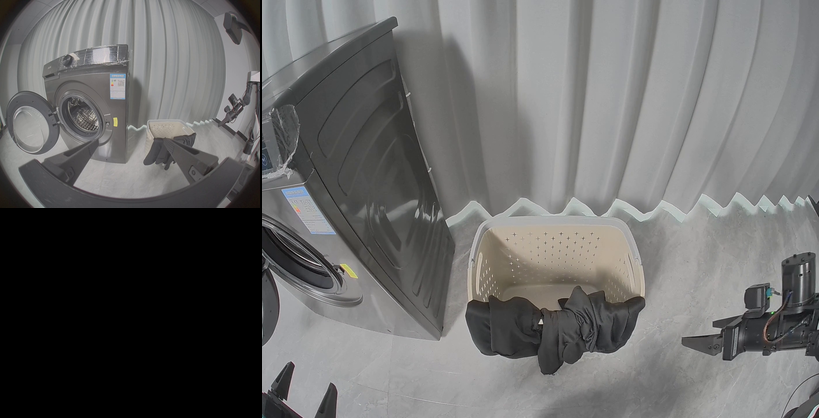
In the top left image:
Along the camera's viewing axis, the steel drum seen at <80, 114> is 662 mm out.
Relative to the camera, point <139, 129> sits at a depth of 1031 mm.
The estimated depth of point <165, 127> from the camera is 644 mm.
